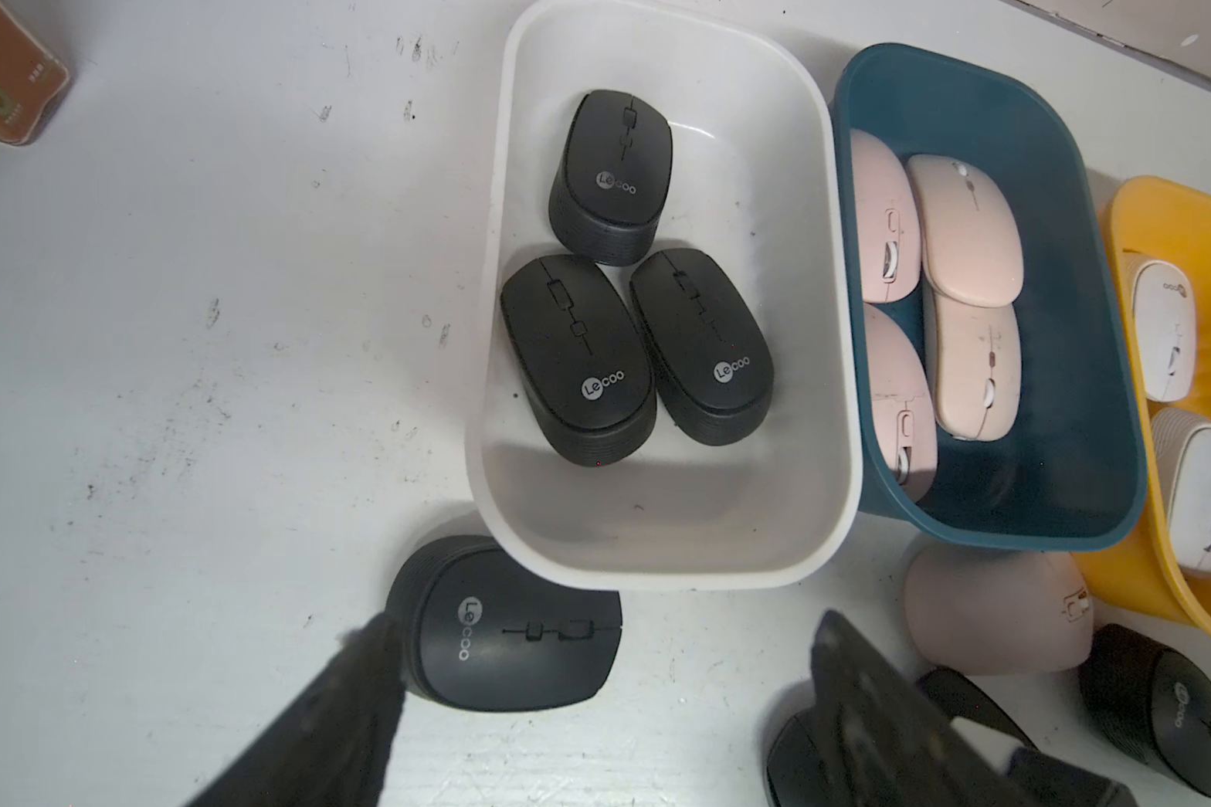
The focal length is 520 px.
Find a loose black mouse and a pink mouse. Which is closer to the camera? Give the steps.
Loose black mouse: at (507, 635), depth ≈ 20.2 cm
Pink mouse: at (990, 610), depth ≈ 25.5 cm
Compare the depths: 20.2 < 25.5
Closer to the camera: loose black mouse
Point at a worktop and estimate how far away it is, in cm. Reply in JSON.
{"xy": [188, 371], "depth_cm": 22.4}
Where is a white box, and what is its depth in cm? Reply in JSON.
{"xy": [496, 208], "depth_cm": 20.4}
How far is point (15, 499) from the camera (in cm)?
20.0
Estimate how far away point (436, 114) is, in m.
0.282
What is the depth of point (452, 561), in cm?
20.7
